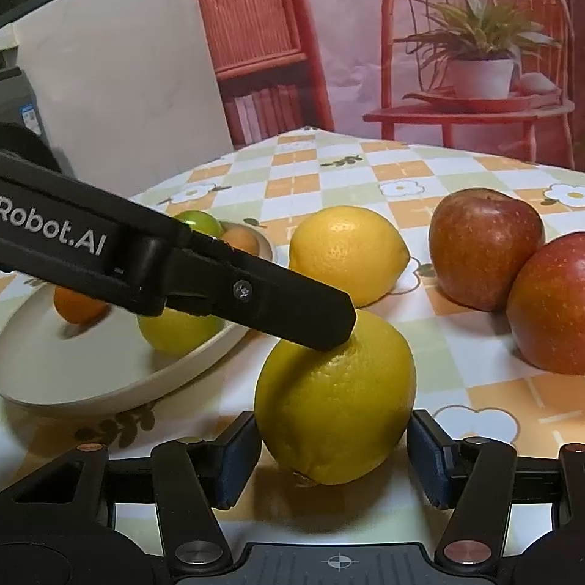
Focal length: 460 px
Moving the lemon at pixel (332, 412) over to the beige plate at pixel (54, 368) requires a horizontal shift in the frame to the left.
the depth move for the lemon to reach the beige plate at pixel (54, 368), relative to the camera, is farther
